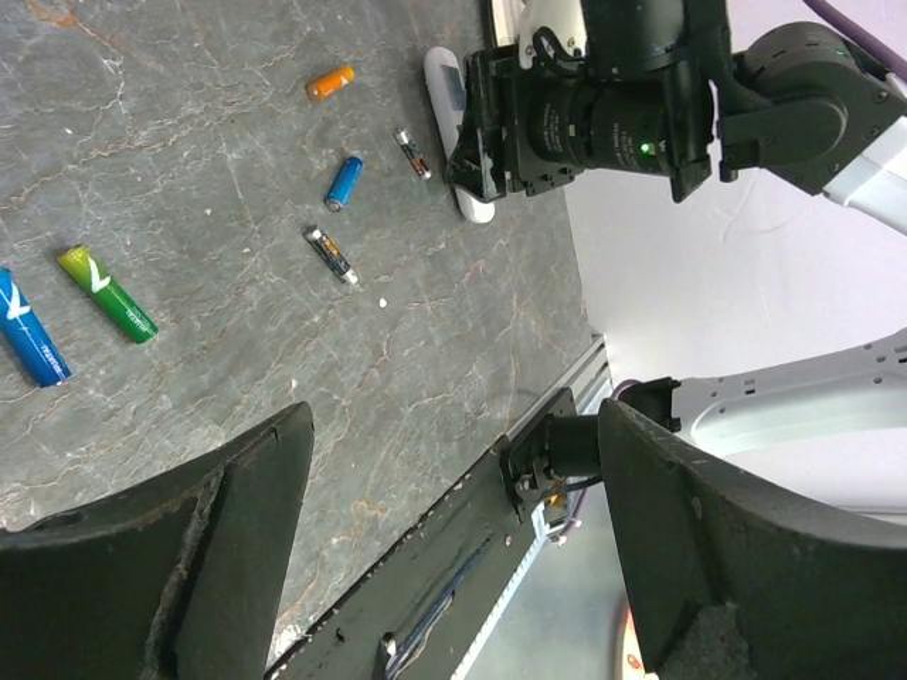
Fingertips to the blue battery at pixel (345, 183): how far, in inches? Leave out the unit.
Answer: 9.3
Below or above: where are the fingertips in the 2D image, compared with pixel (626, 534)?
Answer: Above.
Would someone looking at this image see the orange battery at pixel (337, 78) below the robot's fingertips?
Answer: No.
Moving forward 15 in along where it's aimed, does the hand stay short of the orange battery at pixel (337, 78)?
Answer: No.
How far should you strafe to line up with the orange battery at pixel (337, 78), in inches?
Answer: left 2.9
